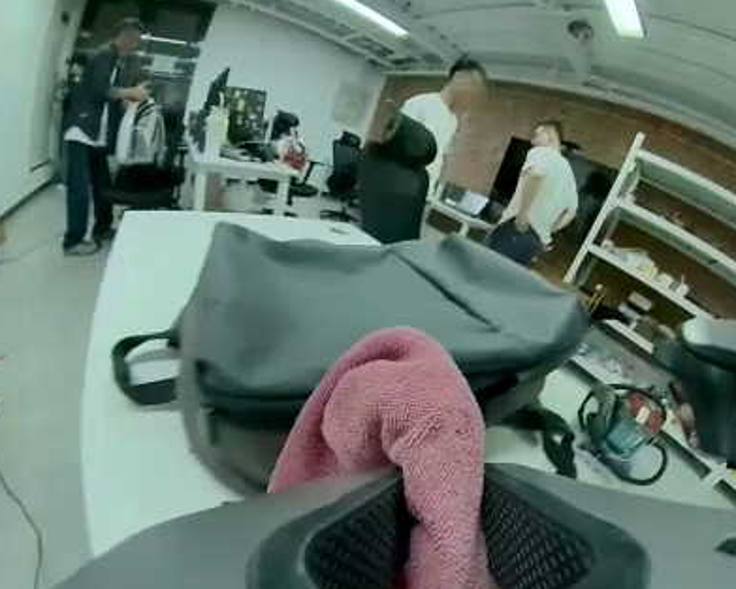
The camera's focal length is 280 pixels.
Now determine: pixel column 548, row 127 or pixel column 290, row 157, which is farther from the camera?
=> pixel column 290, row 157
Tell me how far into the scene pixel column 494, row 166 sits, measured from the camera. Report lengths in feet. Leave out the unit.
=> 10.5
what depth is pixel column 644, row 179 at
Report lengths in feet. Leave out the unit.
=> 5.9
i need the depth for pixel column 601, row 232
Report lengths in feet. Leave out the unit.
=> 6.8
What distance is pixel column 285, row 132 from the camera at? Report lengths in feet. Leave out the unit.
=> 9.9
camera to pixel column 509, row 93 distance pls
Report lengths in feet. Leave out the unit.
=> 9.7
Please give distance of pixel column 548, row 127 from pixel column 601, row 232. Report lengths in feet. Leave out the unit.
=> 4.1
